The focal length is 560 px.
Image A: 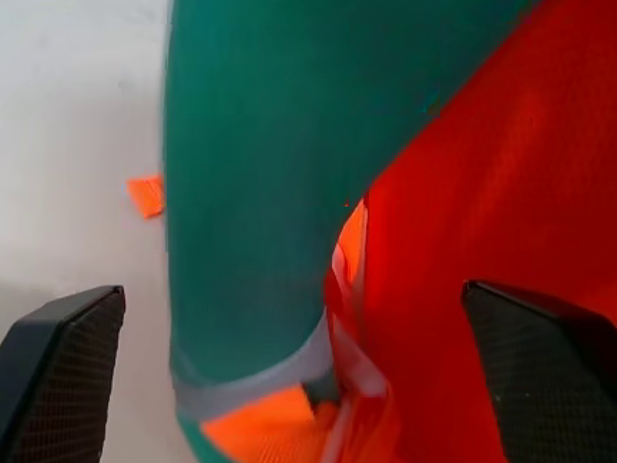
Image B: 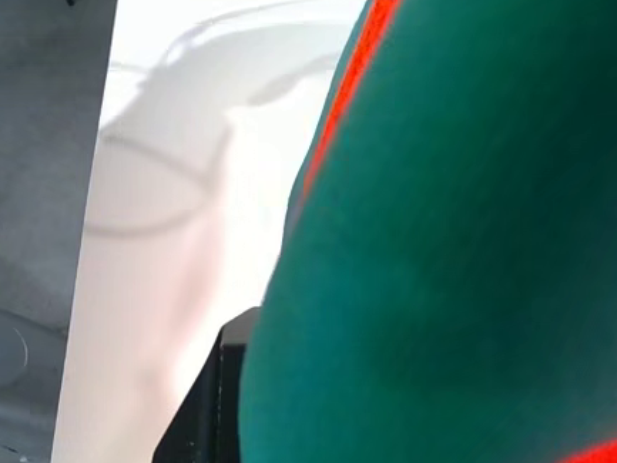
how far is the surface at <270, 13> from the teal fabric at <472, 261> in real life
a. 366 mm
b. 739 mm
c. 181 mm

a. 366 mm

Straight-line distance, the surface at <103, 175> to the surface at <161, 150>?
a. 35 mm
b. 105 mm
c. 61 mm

a. 35 mm

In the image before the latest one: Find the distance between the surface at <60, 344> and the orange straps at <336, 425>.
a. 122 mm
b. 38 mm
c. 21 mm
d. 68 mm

d. 68 mm

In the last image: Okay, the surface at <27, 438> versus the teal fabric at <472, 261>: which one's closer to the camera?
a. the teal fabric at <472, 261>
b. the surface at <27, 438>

a. the teal fabric at <472, 261>

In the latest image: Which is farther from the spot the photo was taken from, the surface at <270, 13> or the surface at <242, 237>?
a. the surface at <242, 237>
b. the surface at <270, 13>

b. the surface at <270, 13>

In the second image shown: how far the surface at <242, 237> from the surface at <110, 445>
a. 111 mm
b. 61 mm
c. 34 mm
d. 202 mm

a. 111 mm

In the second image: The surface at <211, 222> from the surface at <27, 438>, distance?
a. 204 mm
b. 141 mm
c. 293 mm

a. 204 mm

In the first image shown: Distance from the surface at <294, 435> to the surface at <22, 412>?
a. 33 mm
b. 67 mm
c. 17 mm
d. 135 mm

b. 67 mm

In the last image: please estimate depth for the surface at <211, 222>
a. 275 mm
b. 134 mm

a. 275 mm

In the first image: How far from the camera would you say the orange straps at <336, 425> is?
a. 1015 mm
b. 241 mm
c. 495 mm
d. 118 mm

d. 118 mm

